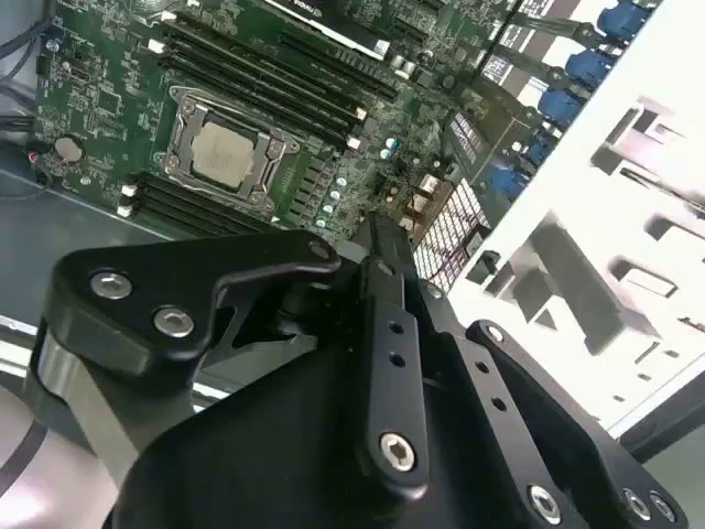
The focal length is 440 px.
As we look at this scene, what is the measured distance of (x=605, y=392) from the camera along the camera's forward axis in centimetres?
49.7

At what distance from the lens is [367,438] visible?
6.4 cm

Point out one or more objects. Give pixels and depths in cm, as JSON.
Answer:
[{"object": "green board", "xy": [100, 98], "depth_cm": 32.3}, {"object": "square silver chip", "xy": [225, 148], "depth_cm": 33.4}]

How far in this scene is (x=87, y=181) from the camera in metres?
0.36

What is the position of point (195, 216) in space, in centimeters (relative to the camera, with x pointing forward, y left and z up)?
(37.2, 13.3, 3.8)

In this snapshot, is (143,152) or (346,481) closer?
(346,481)

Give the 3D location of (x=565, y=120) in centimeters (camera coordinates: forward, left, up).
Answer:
(20.1, -10.0, 6.5)

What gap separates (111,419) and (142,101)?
0.32m

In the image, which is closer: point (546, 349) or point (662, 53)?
point (662, 53)

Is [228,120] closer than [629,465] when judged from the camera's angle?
No

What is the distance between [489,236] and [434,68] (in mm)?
159

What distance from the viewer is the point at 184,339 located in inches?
2.83

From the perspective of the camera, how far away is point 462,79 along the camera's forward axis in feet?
1.01

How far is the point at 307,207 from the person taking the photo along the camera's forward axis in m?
0.36

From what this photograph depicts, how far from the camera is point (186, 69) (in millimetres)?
309

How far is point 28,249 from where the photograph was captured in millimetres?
297

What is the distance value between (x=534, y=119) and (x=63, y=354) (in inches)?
8.49

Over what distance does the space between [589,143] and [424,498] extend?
0.17 meters
